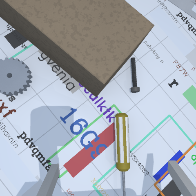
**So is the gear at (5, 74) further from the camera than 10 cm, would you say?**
yes

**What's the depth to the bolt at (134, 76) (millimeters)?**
roughly 221 mm

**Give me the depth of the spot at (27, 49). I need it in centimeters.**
roughly 22.0 cm

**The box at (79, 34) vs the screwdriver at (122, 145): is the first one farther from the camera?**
no

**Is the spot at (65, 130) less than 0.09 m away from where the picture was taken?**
no

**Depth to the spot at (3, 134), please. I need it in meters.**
roughly 0.201 m

